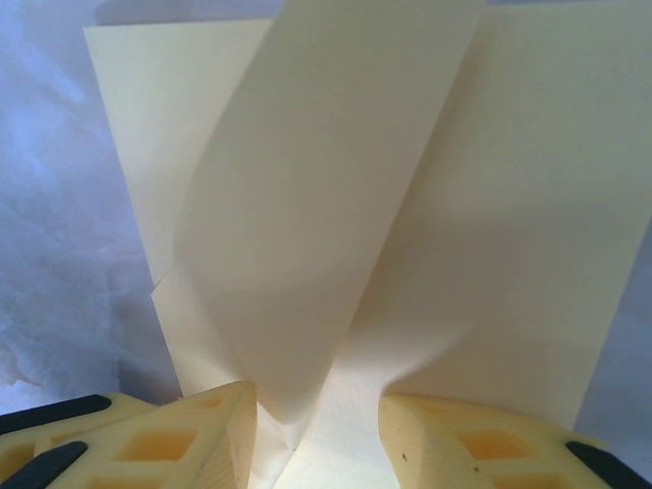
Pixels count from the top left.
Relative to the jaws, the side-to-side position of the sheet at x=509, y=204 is 2.6 cm to the right.
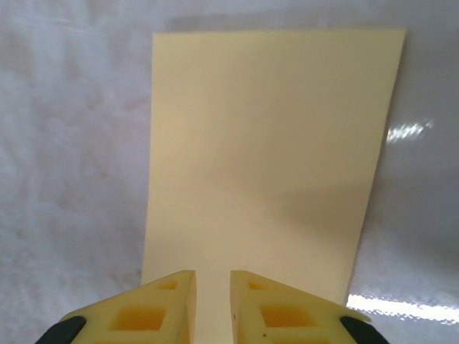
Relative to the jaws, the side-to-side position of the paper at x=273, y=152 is 2.4 cm to the right.
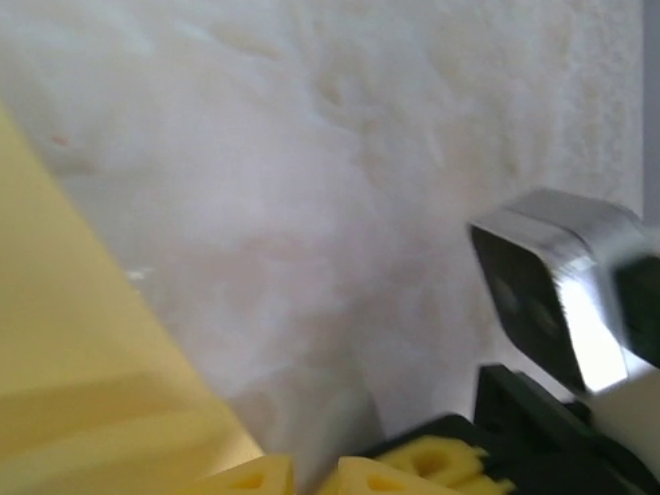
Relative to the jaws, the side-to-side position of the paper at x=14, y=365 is 5.5 cm to the left.
